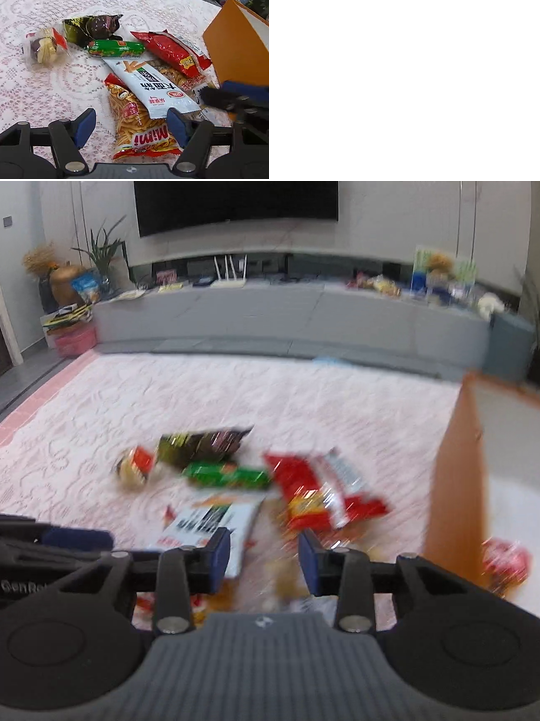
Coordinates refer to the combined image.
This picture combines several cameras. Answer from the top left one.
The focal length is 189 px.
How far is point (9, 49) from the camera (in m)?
0.22
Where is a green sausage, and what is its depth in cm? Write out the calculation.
Position in the image: (116, 49)
Opposite edges: (86, 48), (145, 49)
Size in pixels = sqrt((145 - 86)^2 + (49 - 48)^2) = 59 px
Actual size: about 8.9 cm
Depth = focal length * actual size / size in pixels = 189 * 8.9 / 59 = 28.5 cm
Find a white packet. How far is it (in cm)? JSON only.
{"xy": [151, 88], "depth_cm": 20.3}
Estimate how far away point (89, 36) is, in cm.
26.8
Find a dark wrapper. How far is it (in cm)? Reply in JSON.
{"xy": [97, 24], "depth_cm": 27.1}
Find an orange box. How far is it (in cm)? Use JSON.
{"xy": [239, 45], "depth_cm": 29.5}
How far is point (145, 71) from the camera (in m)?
0.23
